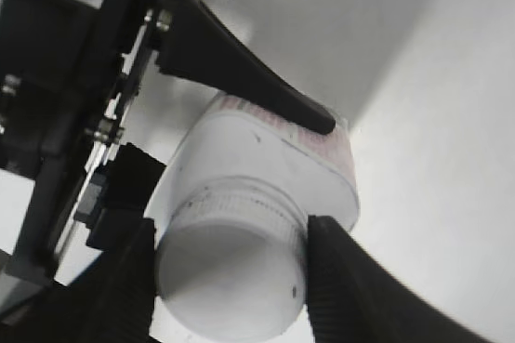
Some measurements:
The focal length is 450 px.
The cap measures 35 mm across.
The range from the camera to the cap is 107 mm.
